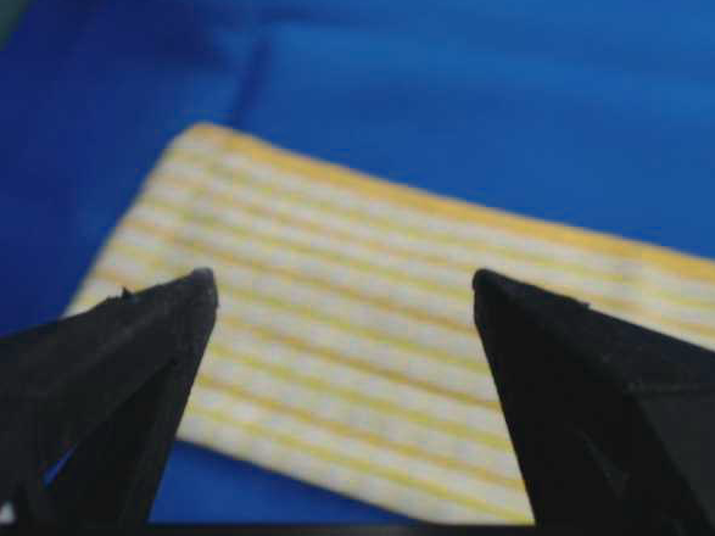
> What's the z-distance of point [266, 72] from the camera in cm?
37.2 cm
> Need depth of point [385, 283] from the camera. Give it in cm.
31.4 cm
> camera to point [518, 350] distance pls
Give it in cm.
13.6 cm
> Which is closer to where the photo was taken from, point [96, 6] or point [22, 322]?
point [22, 322]
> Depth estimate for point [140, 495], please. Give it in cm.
12.6 cm
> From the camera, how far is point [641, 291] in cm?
31.0 cm
